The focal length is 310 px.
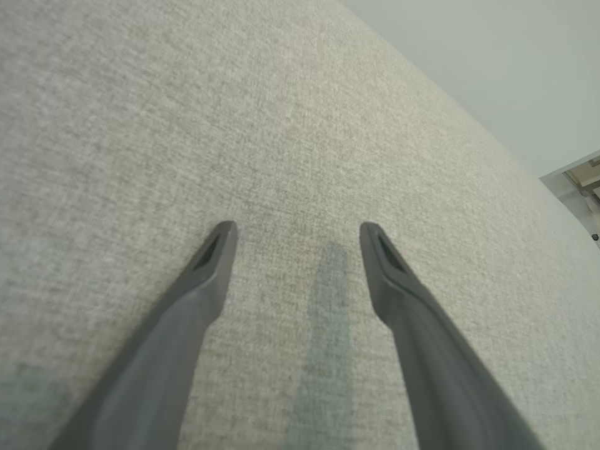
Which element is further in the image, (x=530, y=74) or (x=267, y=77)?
(x=530, y=74)

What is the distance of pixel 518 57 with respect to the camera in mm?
566

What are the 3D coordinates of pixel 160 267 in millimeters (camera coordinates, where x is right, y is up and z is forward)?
(-34, -10, 73)

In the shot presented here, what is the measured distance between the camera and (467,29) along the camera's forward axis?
1.755 ft

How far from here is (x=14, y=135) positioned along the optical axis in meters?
0.06

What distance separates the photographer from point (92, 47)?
0.08 metres

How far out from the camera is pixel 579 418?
187 millimetres

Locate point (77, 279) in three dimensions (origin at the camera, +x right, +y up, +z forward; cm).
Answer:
(-4.8, -1.2, 6.3)

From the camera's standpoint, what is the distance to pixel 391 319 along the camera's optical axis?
0.267 ft

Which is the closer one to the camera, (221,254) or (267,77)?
(221,254)

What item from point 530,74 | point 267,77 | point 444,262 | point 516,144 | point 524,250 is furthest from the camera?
point 516,144

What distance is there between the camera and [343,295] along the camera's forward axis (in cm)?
10.3

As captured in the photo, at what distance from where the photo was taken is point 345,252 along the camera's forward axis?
4.37 inches

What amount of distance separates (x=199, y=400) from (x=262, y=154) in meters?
0.07

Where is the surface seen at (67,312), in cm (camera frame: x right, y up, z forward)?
(-4.8, -1.8, 6.0)

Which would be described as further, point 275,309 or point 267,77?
point 267,77

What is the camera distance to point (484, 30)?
533 mm

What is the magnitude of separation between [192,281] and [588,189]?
3763mm

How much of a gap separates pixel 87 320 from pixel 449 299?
14.0 cm

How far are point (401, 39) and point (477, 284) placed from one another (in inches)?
21.84

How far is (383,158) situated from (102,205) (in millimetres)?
124

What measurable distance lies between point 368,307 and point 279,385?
0.137ft

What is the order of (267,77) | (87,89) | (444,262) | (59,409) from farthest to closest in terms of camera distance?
1. (444,262)
2. (267,77)
3. (87,89)
4. (59,409)
